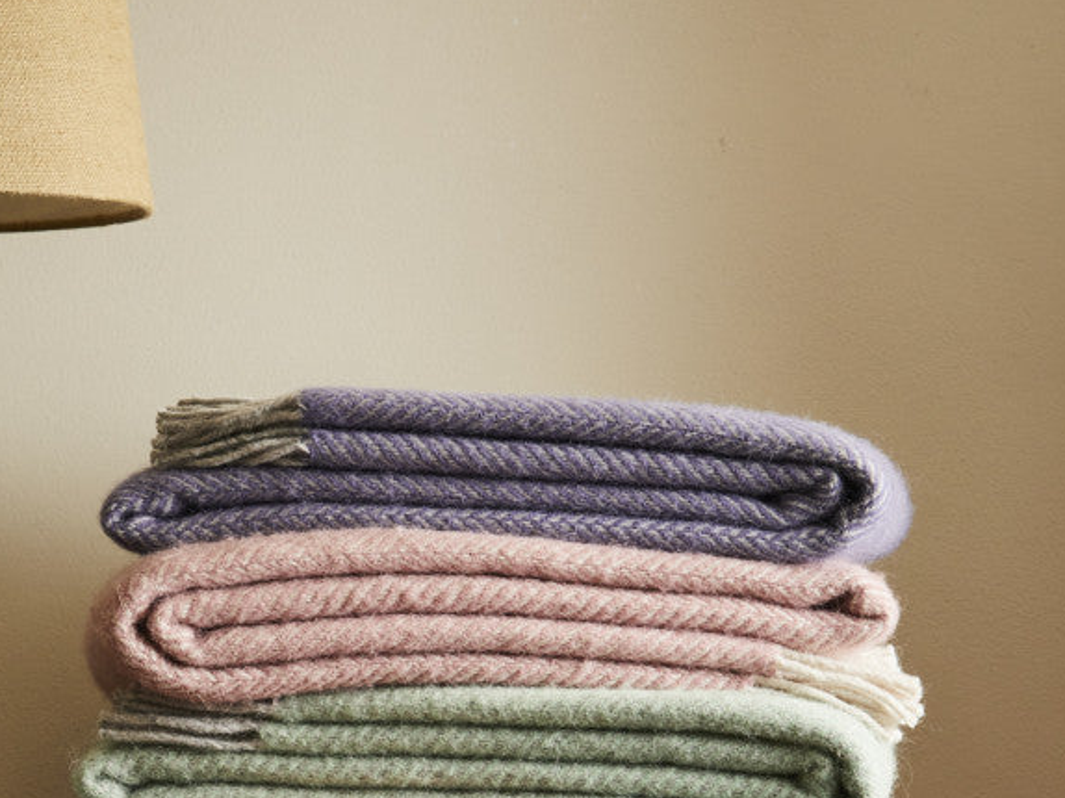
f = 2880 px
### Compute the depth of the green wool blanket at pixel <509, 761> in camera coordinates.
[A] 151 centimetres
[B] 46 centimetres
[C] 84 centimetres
[A]

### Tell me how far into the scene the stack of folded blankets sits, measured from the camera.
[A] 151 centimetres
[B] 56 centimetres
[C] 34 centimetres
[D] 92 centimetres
[A]

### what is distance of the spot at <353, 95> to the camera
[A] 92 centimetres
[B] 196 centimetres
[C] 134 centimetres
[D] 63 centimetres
[B]

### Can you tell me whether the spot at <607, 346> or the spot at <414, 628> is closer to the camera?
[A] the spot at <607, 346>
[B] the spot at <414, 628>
[B]

